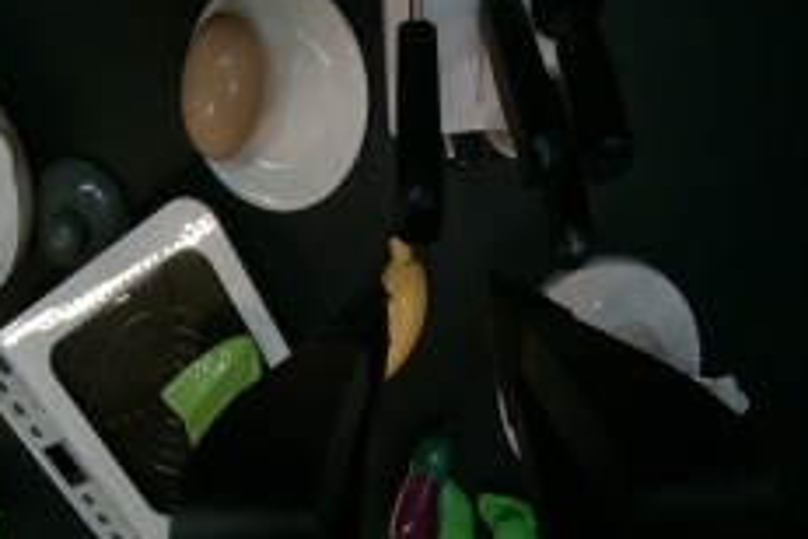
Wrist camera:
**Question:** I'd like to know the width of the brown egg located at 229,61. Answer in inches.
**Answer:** roughly 1.5 inches

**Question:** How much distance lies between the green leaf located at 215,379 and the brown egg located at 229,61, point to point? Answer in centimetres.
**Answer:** roughly 12.7 centimetres

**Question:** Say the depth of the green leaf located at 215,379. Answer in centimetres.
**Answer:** roughly 29.8 centimetres

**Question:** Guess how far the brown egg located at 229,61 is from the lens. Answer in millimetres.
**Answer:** roughly 268 millimetres

